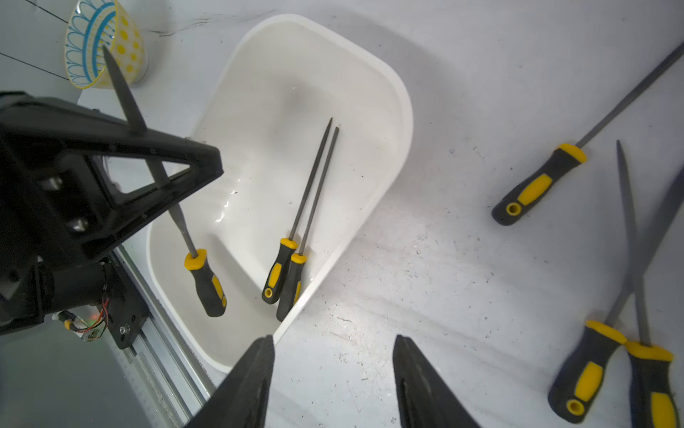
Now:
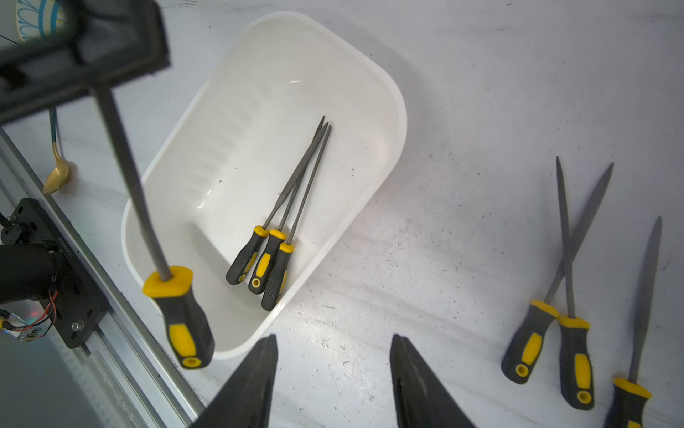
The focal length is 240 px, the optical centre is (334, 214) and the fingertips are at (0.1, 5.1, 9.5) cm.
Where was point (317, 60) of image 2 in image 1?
[318, 61]
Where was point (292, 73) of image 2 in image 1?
[293, 78]
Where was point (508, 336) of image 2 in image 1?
[557, 363]
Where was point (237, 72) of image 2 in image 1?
[240, 85]
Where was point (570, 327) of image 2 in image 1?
[643, 358]
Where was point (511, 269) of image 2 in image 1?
[558, 282]
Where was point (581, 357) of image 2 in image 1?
[660, 397]
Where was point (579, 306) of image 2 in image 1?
[656, 331]
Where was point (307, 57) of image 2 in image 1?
[308, 60]
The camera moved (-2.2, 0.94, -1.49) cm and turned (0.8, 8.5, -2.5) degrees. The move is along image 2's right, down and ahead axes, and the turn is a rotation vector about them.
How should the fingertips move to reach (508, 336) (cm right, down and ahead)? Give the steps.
In image 1: (557, 363)
Lens distortion: small
With the camera's turn undone = (557, 363) rotated by (-0.8, -8.5, 2.5) degrees = (494, 359)
Shift in y = 359 − 336 = 23 px
Pixels from centre = 359 − 214 = 145 px
Depth = (focal length × move down − pixels from centre × move ahead) ÷ shift = (240 × 0.94 − 145 × (-1.49)) ÷ 23 = (225.6 − (-216.05)) ÷ 23 = 441.65 ÷ 23 = 19.2 cm
Right of the camera ≈ 14.0 cm
Down from the camera ≈ 9.2 cm
Offset = (right, down, depth) − fingertips = (14.0, 9.2, 19.2) − (0.1, 5.1, 9.5) = (13.9, 4.1, 9.7) cm
If I closed now, would that point be between the fingertips? no
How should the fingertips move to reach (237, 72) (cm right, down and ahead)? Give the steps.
In image 1: (240, 85)
Lens distortion: small
With the camera's turn undone = (240, 85) rotated by (-0.8, -8.5, 2.5) degrees = (203, 75)
Shift in x = 203 − 237 = -34 px
Pixels from centre = 203 − 334 = -131 px
Depth = (focal length × move right − pixels from centre × move ahead) ÷ shift = (240 × (-2.2) − (-131) × (-1.49)) ÷ (-34) = (-528 − 195.19) ÷ (-34) = -723.19 ÷ (-34) = 21.3 cm
Right of the camera ≈ -8.6 cm
Down from the camera ≈ -11.7 cm
Offset = (right, down, depth) − fingertips = (-8.6, -11.7, 21.3) − (0.1, 5.1, 9.5) = (-8.7, -16.8, 11.8) cm
If I closed now, would that point be between the fingertips? no
